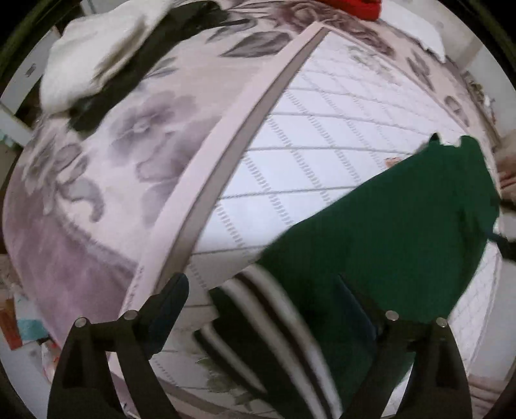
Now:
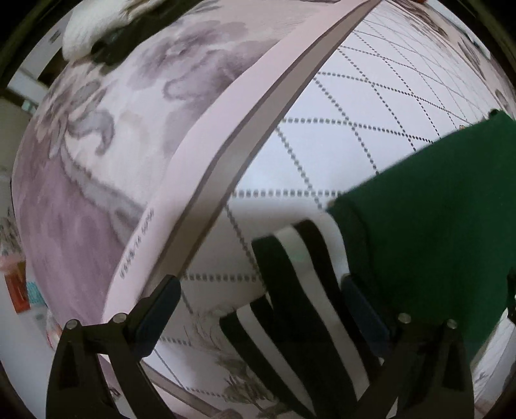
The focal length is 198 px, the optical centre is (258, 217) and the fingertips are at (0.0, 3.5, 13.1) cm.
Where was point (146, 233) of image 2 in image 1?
[140, 281]
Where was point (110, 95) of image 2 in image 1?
[92, 166]
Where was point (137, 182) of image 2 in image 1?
[128, 245]
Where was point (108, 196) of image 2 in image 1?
[107, 254]
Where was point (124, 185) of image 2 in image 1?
[118, 247]
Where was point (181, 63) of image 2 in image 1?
[147, 143]
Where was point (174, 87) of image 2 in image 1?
[145, 168]
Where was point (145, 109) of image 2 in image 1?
[125, 186]
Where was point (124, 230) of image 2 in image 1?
[124, 279]
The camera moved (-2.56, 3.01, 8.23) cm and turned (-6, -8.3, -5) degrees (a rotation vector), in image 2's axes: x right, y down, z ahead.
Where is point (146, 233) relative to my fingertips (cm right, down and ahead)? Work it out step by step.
Same point in image 1: (140, 281)
Lens distortion: too large to triangulate
Estimated depth ≈ 14.2 cm
Right of the camera ≈ -9.1 cm
Down from the camera ≈ 1.3 cm
Offset = (right, down, depth) − fingertips = (-9.1, 1.3, 14.2) − (0.0, 3.5, 13.1) = (-9.1, -2.2, 1.1) cm
If I closed now, would that point be between the fingertips? no
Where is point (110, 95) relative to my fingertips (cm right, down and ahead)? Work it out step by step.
Same point in image 1: (92, 166)
Lens distortion: too large to triangulate
Estimated depth ≈ 16.0 cm
Right of the camera ≈ -18.8 cm
Down from the camera ≈ -15.4 cm
Offset = (right, down, depth) − fingertips = (-18.8, -15.4, 16.0) − (0.0, 3.5, 13.1) = (-18.8, -18.9, 2.9) cm
If I closed now, would that point be between the fingertips? no
